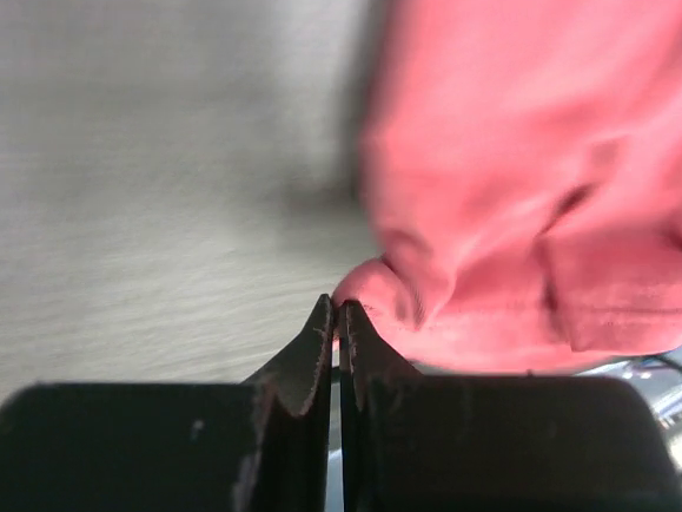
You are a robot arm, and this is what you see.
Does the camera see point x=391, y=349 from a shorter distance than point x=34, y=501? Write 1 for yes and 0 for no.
0

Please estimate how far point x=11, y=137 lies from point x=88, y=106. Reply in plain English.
I'd say 2 cm.

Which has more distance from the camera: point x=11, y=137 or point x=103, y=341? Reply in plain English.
It's point x=103, y=341.

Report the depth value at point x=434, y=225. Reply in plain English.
It's 17 cm away.

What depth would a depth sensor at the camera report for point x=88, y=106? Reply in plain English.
The camera is 11 cm from point x=88, y=106.

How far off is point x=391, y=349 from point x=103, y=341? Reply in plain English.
They're about 13 cm apart.

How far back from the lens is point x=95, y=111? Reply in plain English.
It's about 12 cm away.

